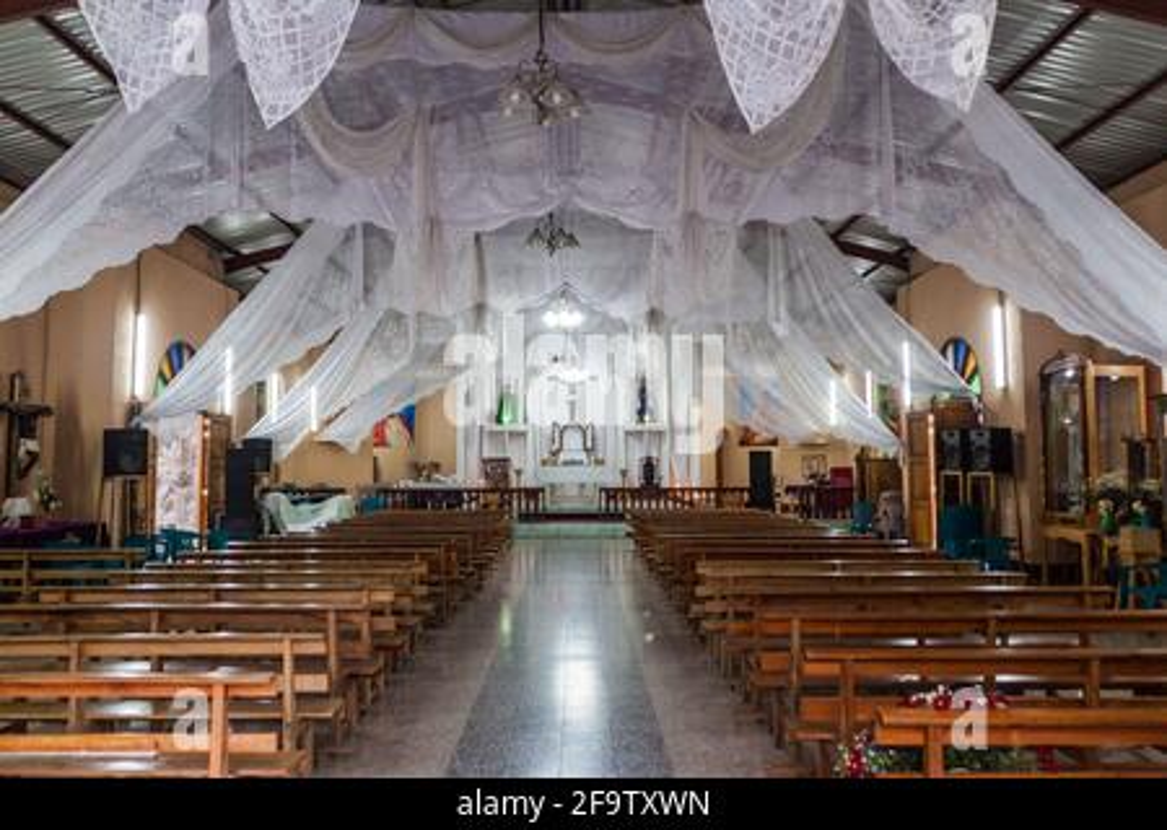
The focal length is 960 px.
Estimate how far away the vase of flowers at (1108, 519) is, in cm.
919.5
